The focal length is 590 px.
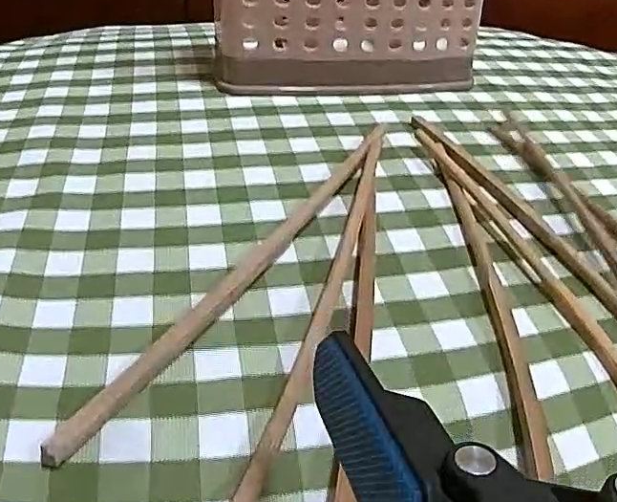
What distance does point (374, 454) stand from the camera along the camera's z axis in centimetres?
9.3

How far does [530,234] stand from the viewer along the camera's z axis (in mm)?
272

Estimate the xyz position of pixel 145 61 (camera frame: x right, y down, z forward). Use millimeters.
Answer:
(-113, -136, 395)

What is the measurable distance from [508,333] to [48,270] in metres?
0.180

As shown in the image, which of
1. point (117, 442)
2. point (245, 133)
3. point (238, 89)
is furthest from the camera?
point (238, 89)

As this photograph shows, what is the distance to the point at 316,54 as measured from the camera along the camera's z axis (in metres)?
0.355

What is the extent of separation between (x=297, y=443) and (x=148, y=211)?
0.132 metres

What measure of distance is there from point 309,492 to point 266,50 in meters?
0.269

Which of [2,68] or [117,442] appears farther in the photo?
[2,68]

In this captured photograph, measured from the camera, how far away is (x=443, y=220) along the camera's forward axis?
0.274 metres

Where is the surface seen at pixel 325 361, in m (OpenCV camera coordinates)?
(0.004, 0.023, 0.120)

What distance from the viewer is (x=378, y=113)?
0.359 metres

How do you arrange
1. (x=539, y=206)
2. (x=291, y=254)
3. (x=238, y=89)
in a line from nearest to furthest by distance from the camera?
(x=291, y=254)
(x=539, y=206)
(x=238, y=89)

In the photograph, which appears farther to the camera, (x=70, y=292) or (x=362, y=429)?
(x=70, y=292)

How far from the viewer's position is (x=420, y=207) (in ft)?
0.917

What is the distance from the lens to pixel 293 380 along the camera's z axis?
0.189 metres

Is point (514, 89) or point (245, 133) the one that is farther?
point (514, 89)

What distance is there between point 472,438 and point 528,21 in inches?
26.66

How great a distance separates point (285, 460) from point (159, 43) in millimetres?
360

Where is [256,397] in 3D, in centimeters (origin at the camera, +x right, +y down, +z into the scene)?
(-1.5, 4.6, 18.4)

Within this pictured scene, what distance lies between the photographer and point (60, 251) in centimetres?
22.7

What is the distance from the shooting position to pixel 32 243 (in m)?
0.228

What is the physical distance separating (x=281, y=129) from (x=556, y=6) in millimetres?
558
